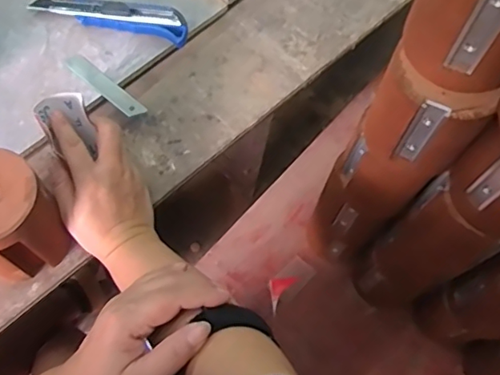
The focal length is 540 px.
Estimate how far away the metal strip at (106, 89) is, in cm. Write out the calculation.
Edges: (69, 57), (140, 114)
True span ≈ 9.0 cm
Span in pixels = sqrt((140 - 69)^2 + (114 - 57)^2) = 91 px
Depth = focal length * true span / span in pixels = 540 * 9.0 / 91 = 53.4 cm
